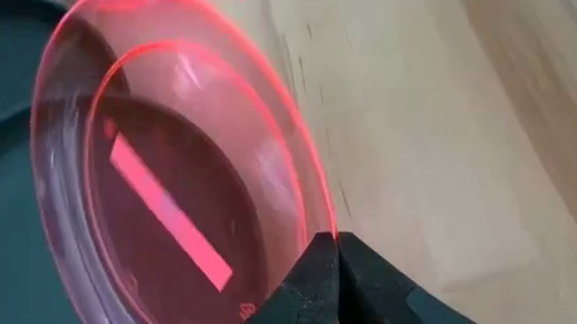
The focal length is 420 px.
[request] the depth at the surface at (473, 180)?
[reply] It's 21.0 centimeters away.
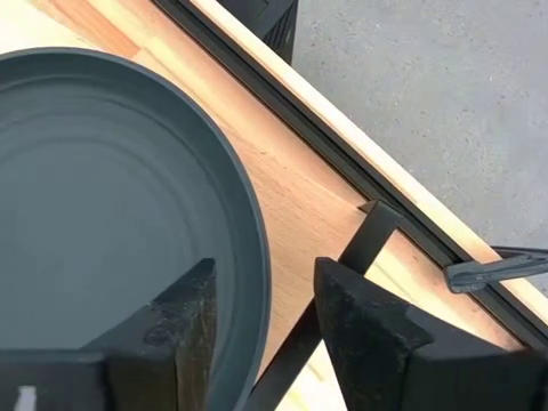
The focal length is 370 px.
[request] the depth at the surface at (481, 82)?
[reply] It's 123.0 centimeters away.
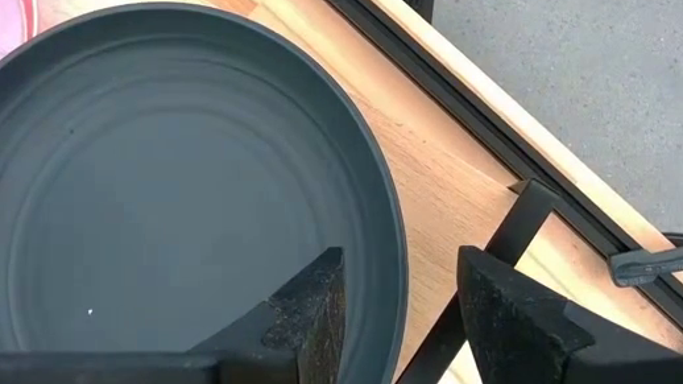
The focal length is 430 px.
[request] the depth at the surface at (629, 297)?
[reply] It's 29.3 centimeters away.
